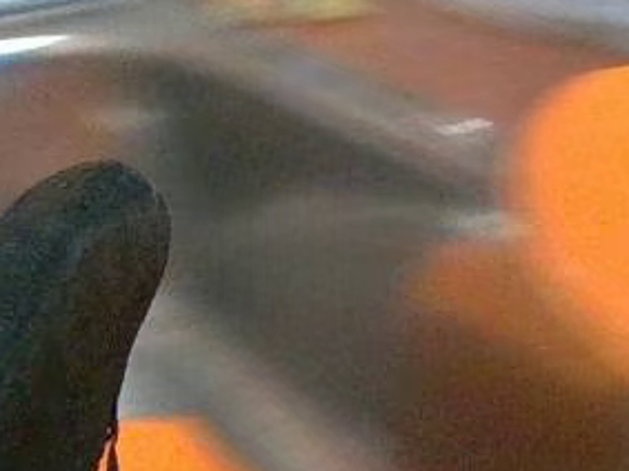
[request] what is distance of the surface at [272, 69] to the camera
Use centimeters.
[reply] roughly 38.5 cm
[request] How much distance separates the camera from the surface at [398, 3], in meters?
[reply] roughly 0.481 m
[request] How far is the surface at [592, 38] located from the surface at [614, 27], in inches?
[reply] roughly 0.5 in
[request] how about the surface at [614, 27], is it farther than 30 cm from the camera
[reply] yes
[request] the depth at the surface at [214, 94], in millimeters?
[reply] roughly 392 mm
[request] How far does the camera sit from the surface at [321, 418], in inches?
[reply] roughly 15.5 in
